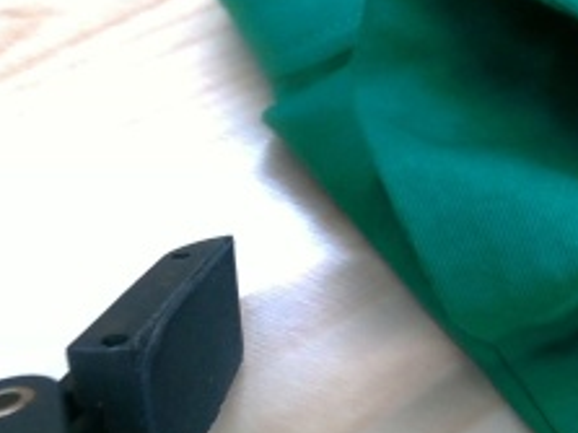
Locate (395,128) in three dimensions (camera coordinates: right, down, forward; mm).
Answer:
(18, -15, 95)

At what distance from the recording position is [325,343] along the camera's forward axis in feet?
0.351

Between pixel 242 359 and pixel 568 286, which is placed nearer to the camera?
pixel 568 286

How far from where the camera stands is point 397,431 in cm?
10.1

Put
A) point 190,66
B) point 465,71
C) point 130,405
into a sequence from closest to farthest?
point 130,405 → point 465,71 → point 190,66

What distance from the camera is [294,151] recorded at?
0.119 meters

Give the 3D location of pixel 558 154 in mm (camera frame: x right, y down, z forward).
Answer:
(45, -11, 90)

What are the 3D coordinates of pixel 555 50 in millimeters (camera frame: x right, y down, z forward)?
(48, -30, 97)

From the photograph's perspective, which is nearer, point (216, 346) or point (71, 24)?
point (216, 346)

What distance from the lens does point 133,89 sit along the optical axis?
12.9 centimetres

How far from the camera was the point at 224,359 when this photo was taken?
0.278 feet

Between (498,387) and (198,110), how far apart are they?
0.277 ft

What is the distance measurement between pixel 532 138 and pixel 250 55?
2.70 inches

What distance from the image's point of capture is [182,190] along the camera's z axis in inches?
4.71

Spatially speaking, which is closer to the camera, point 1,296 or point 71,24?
point 1,296

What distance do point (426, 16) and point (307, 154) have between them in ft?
0.105

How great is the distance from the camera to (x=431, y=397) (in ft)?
0.337

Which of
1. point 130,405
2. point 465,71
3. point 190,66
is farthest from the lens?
point 190,66

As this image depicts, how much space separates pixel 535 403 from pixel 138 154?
0.299ft

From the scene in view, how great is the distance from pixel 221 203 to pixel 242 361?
0.033 metres

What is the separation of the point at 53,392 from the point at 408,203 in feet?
0.177

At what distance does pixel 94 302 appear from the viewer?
110 mm

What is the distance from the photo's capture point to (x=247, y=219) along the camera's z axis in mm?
117
